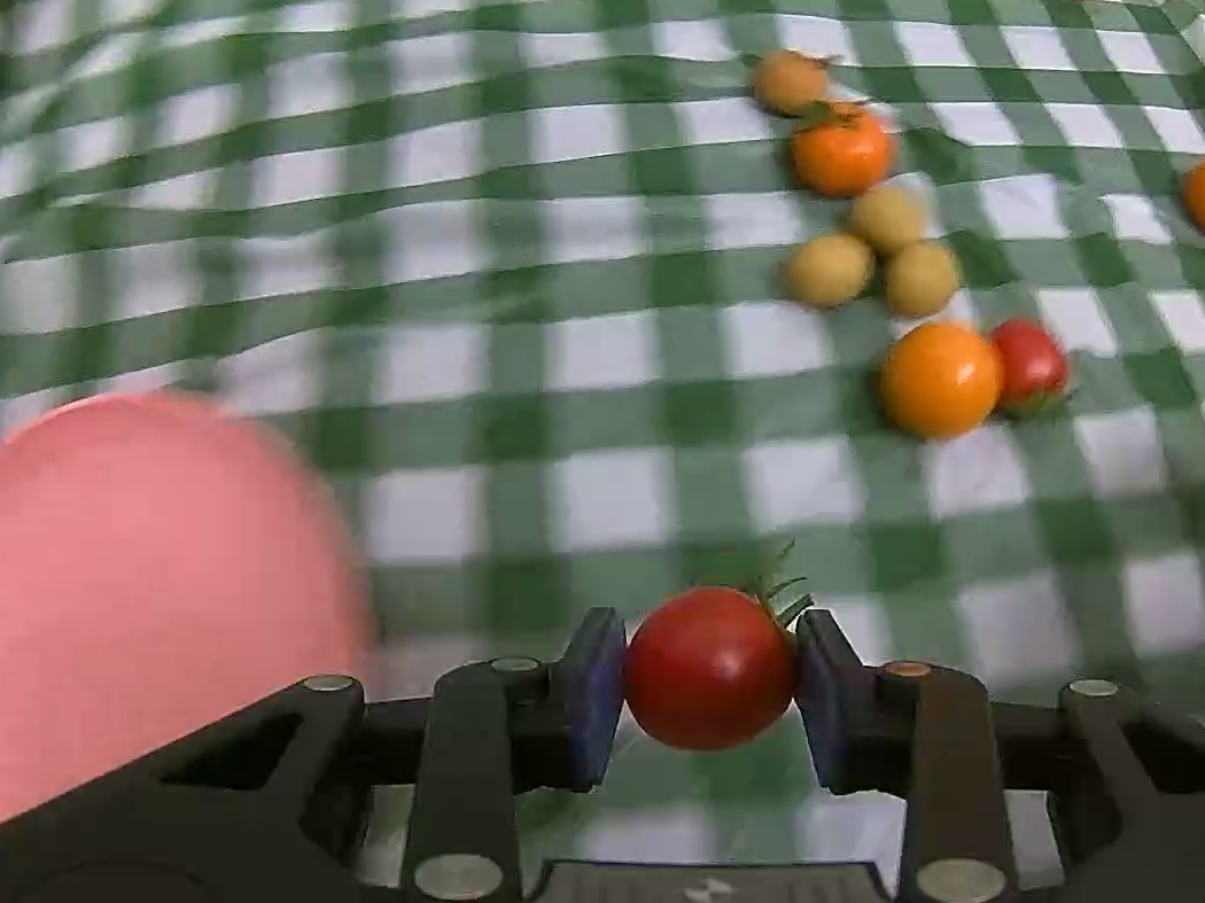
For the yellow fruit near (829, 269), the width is 33 mm.
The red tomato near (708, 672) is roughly 28 mm across.
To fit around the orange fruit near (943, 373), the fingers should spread 42 mm.
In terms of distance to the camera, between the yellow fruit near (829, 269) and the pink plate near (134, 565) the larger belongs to the yellow fruit.
